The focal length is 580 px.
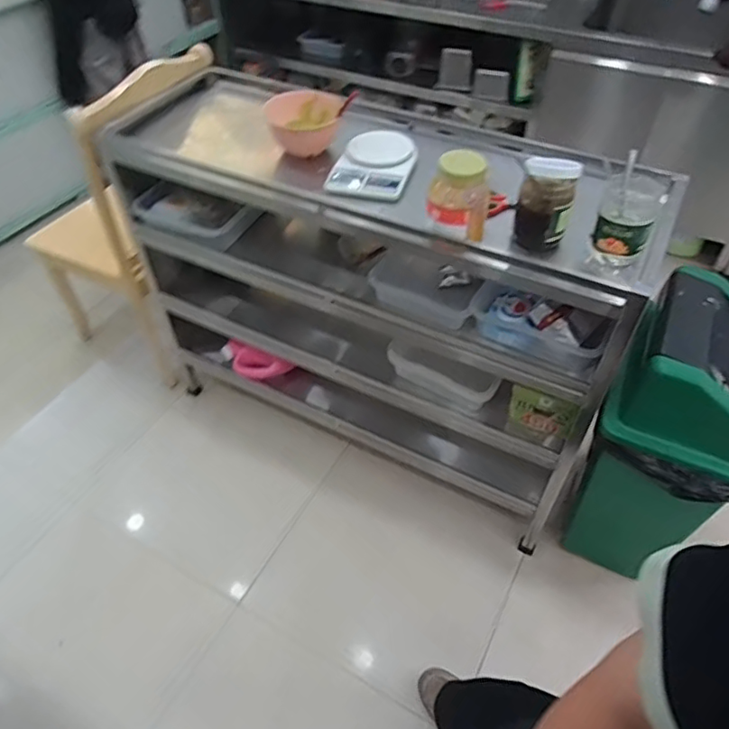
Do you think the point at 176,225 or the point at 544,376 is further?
the point at 176,225

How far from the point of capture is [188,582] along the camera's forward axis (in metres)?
1.53

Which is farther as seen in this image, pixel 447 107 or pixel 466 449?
pixel 447 107

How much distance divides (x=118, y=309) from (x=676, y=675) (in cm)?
208.4

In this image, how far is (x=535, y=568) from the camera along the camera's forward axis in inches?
59.91

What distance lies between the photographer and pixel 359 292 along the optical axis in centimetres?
135.8

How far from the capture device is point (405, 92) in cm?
252.6

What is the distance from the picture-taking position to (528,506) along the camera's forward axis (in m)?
1.44

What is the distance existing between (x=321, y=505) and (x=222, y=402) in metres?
0.58

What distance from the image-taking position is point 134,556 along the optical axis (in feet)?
5.11

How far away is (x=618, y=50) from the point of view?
1.95 m

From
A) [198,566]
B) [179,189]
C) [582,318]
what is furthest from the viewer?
[198,566]

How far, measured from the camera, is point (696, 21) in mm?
2069

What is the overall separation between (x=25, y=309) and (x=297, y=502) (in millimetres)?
1342

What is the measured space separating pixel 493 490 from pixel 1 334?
185.4 cm

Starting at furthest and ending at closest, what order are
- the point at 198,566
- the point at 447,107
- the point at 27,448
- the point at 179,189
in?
the point at 447,107
the point at 27,448
the point at 198,566
the point at 179,189

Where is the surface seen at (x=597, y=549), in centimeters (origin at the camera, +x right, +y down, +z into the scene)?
(62.3, 49.3, 153.8)

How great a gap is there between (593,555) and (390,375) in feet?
2.38

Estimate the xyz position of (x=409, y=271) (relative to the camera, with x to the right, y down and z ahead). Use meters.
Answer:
(0.102, -0.213, 1.314)

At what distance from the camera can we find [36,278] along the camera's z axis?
2205 mm

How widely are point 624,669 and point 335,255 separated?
109.1 cm

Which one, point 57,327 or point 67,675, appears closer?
point 67,675

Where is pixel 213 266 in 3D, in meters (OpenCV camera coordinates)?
(-0.361, -0.234, 1.375)
